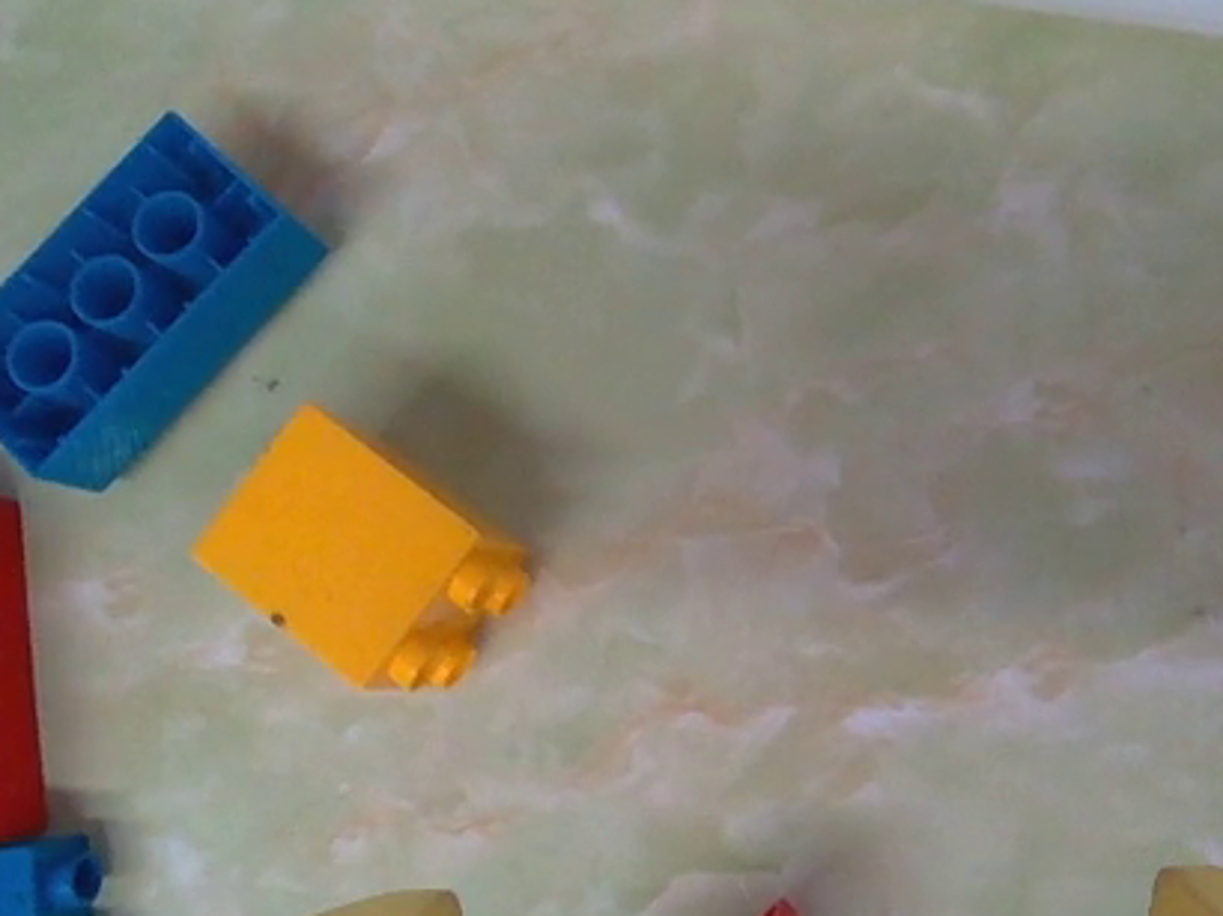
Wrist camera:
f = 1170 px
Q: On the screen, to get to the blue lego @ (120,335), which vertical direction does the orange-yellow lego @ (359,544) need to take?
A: up
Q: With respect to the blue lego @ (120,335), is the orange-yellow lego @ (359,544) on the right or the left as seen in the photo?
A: right
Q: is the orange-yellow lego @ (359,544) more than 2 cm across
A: yes
